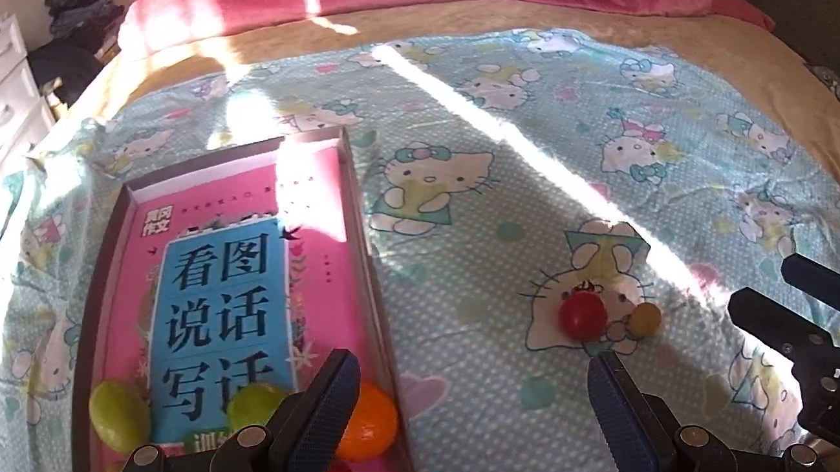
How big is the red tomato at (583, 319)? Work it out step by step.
Physical size ≈ 3.1 cm
Endpoints: (583, 290), (583, 340)
Apparent size = 340 - 290 = 50 px
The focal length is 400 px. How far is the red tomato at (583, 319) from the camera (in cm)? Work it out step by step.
Depth = focal length · physical size / apparent size = 400 · 3.1 / 50 = 24.8 cm
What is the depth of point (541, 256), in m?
0.286
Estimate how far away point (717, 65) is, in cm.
59.8
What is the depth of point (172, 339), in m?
0.206
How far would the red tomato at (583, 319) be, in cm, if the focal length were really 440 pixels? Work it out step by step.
Depth = focal length · physical size / apparent size = 440 · 3.1 / 50 = 27.3 cm
